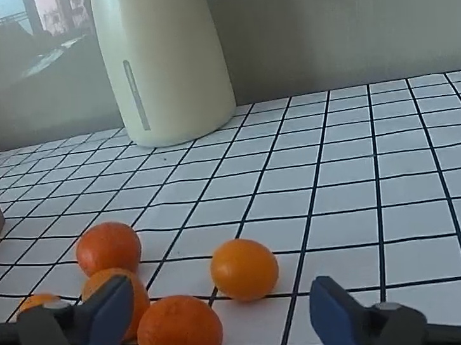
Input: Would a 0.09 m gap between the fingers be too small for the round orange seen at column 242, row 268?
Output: no
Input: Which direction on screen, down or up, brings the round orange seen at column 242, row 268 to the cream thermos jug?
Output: up
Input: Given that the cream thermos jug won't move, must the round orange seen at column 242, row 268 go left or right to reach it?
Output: left
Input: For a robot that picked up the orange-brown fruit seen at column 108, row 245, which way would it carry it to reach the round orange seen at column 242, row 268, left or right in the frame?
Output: right
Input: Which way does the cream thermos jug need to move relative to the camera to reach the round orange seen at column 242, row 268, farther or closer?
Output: closer
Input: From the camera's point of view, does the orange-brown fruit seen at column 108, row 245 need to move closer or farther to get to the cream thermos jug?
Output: farther
